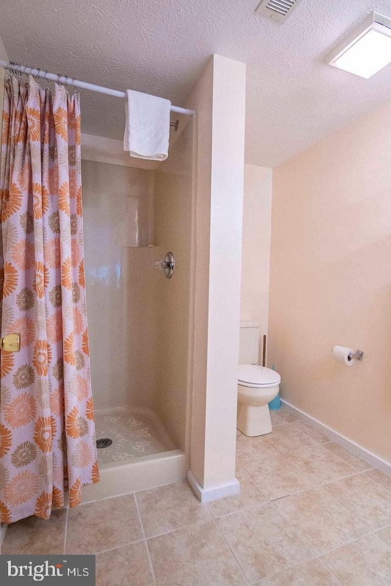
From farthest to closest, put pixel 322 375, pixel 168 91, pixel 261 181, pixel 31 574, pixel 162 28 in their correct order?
pixel 261 181, pixel 322 375, pixel 168 91, pixel 162 28, pixel 31 574

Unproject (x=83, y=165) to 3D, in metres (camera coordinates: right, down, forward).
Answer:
(-0.90, -1.03, 2.40)

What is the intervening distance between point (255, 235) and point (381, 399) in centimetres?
172

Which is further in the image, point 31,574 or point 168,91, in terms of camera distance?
point 168,91

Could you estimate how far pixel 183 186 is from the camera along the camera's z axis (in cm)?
192

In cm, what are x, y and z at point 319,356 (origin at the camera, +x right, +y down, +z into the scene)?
(100, 51, 240)

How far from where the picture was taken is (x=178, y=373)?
201 centimetres

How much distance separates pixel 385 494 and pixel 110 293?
2293 mm

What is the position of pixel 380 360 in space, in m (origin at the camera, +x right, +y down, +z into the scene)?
(1.20, 0.44, 1.93)

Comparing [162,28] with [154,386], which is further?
[154,386]

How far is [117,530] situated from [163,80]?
2.38m

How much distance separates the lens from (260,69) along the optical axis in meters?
1.62

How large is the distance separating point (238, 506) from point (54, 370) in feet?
3.86

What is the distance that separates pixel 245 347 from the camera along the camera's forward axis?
2762 mm

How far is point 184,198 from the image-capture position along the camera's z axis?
190 centimetres

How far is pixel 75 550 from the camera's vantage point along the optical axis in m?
1.28

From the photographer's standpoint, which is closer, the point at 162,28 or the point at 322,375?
the point at 162,28

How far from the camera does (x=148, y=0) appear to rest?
4.02ft

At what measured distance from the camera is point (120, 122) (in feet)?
7.11

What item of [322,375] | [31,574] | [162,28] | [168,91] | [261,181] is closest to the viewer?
[31,574]

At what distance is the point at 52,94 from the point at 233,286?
4.73 feet

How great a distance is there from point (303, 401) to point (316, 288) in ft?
3.21

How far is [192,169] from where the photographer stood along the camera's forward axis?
1766 millimetres
